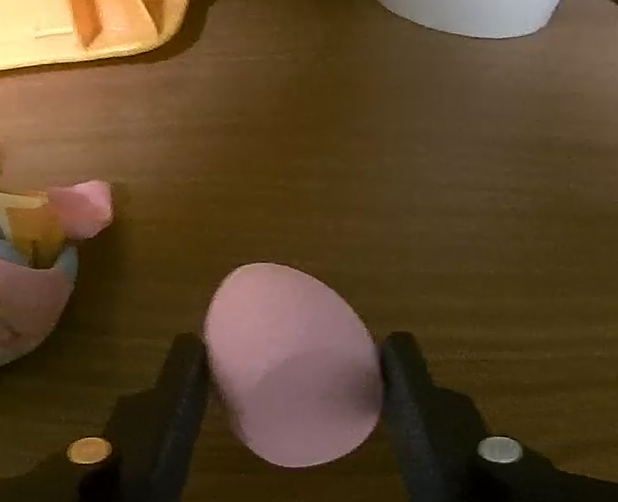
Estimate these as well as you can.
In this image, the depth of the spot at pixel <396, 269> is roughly 0.158 m.
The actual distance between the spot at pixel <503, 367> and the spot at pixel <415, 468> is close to 0.063 m.
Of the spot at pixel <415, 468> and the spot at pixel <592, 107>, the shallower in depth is the spot at pixel <415, 468>.
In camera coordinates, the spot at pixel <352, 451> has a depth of 0.126 m.
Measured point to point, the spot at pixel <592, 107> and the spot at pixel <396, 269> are 0.126 m apart.
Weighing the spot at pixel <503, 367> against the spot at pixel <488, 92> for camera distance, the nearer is the spot at pixel <503, 367>.
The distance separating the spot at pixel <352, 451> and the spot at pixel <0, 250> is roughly 0.098 m.
